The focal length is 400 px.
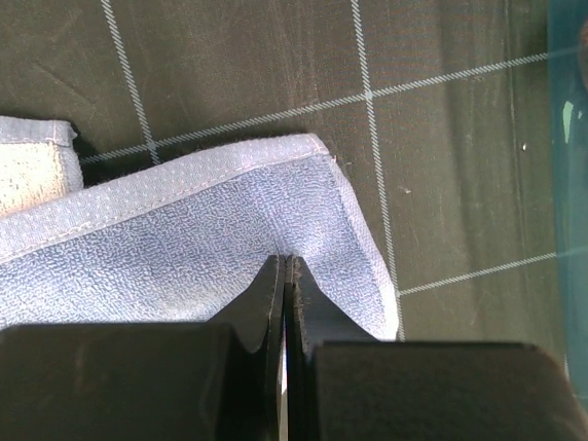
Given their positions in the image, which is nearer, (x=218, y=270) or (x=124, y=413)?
(x=124, y=413)

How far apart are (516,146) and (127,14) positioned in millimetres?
195

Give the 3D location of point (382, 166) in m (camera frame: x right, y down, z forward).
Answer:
(0.044, -0.027, 0.201)

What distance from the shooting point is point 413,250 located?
21.7cm

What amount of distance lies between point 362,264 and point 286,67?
0.094 metres

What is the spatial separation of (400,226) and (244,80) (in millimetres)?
107

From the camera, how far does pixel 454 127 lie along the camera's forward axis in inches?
7.85

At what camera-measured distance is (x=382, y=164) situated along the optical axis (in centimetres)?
20.1

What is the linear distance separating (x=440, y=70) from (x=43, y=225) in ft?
0.594

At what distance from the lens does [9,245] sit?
0.455 ft

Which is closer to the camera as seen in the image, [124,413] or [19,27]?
[124,413]

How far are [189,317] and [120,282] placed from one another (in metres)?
0.029

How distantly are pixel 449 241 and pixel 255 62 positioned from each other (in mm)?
136

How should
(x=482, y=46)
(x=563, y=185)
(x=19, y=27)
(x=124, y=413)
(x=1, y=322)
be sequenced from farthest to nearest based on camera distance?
1. (x=563, y=185)
2. (x=482, y=46)
3. (x=19, y=27)
4. (x=1, y=322)
5. (x=124, y=413)

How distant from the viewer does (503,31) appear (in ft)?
0.617

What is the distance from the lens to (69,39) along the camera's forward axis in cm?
16.8

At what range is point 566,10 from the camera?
0.610ft

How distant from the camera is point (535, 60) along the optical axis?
0.194m

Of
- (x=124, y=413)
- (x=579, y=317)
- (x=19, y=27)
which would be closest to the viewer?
(x=124, y=413)

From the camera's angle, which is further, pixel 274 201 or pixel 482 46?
pixel 482 46

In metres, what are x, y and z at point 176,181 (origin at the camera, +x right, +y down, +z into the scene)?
(-0.044, -0.015, 0.150)

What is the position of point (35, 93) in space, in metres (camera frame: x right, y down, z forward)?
(-0.112, -0.055, 0.173)

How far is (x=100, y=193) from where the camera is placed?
14.5cm
